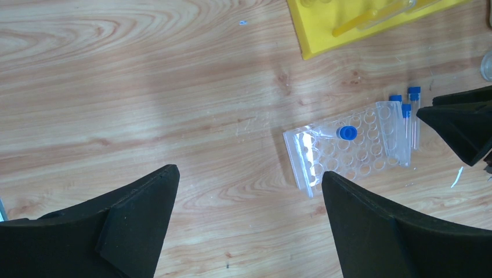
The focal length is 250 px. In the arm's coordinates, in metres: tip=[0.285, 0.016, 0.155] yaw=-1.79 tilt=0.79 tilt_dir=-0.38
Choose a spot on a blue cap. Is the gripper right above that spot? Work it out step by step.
Blue cap: pixel (347, 130)
Spot straight below the gripper: (230, 145)
Error right in the image: about 0.097 m
Error up in the image: about 0.023 m
Image right, in the arm's axes = (cos(yaw), sin(yaw)) = (cos(-1.79), sin(-1.79)) = (-0.217, -0.976)
Image up, in the arm's axes = (-sin(yaw), cos(yaw)) = (0.976, -0.217)
Move = error right * image right + error up * image up = 0.097 * (-0.217, -0.976) + 0.023 * (0.976, -0.217) = (0.001, -0.100) m
New position = tip + move = (0.285, 0.016) + (0.001, -0.100) = (0.286, -0.084) m
Length of the move = sqrt(0.001^2 + (-0.100)^2) = 0.100 m
Lined up (within 0.02 m)? 0.100 >= 0.02, so no
